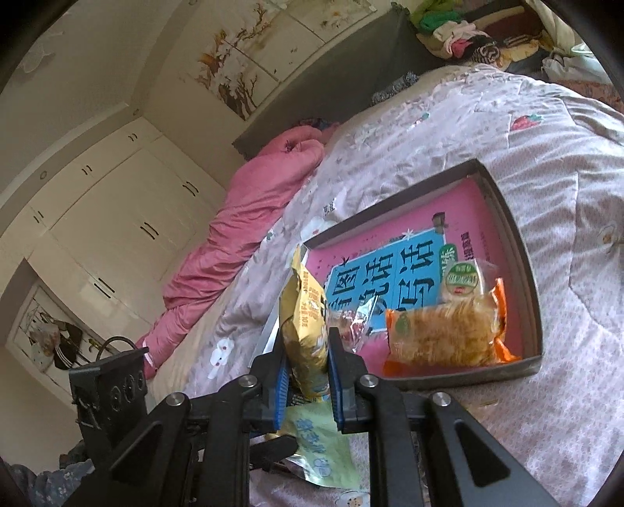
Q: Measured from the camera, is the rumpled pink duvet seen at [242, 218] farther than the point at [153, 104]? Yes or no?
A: no
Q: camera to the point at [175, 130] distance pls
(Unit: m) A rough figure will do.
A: 2.4
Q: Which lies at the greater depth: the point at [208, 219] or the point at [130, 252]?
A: point at [208, 219]
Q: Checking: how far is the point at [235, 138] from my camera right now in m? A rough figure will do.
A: 2.3
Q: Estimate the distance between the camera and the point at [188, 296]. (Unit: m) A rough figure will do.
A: 0.8
